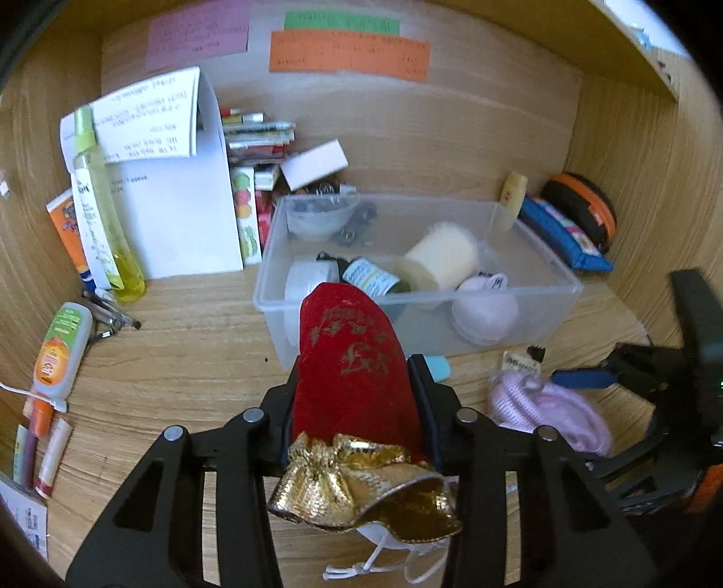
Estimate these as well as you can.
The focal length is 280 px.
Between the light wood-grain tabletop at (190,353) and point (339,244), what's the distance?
approximately 20.1 cm
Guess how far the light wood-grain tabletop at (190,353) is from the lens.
approximately 19.9 cm
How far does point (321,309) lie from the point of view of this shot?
approximately 10.6 cm
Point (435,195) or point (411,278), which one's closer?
point (411,278)
